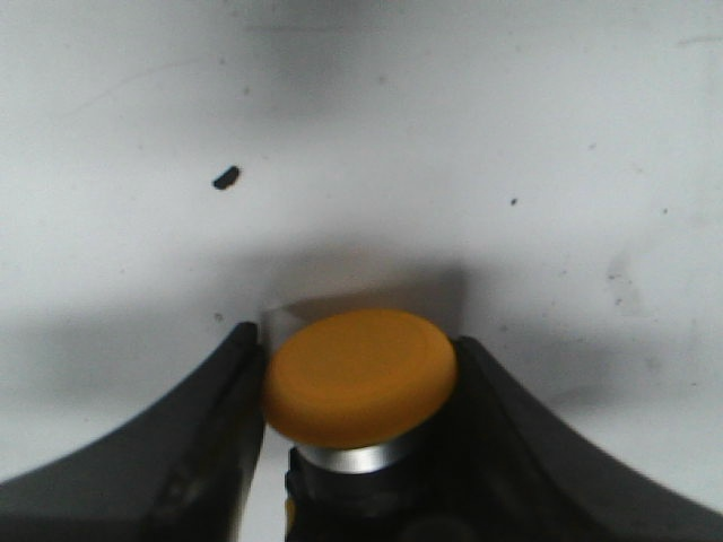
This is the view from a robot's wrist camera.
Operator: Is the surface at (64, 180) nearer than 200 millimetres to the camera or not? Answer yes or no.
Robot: yes
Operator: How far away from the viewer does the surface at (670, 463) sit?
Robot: 139 millimetres
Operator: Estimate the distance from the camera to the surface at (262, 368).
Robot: 111 millimetres
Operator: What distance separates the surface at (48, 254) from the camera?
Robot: 112 millimetres
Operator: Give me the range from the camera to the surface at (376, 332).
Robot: 111 millimetres
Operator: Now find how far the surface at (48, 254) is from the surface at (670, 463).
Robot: 152 millimetres
